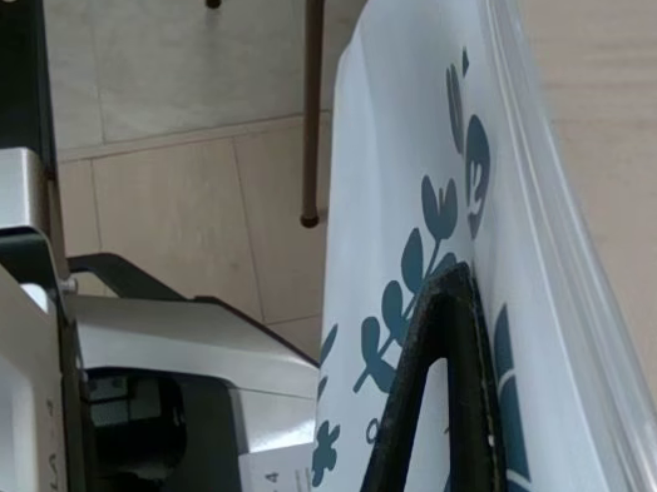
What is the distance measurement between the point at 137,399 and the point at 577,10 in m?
0.628

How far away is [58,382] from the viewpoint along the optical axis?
1.496ft

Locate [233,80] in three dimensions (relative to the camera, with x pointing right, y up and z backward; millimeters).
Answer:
(-137, 249, -1280)

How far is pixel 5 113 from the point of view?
1.687 ft

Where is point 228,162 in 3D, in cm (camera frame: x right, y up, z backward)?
(-13.9, 12.0, -121.7)

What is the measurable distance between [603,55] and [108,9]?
3.775 feet

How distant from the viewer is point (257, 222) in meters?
1.171

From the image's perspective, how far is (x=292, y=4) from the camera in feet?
4.398

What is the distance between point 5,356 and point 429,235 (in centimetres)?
29.4

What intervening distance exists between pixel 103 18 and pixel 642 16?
1.140m

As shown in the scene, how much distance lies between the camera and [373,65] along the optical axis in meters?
0.171

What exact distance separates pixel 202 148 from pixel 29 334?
830mm

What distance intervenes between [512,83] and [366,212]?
63mm

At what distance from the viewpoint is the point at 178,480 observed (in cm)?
76.6

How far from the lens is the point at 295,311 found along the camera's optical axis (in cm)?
110.9

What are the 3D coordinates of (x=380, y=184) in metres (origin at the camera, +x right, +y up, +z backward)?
(0.011, 0.012, -0.165)

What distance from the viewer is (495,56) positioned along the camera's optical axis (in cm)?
11.1

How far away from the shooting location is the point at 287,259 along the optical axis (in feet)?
3.752
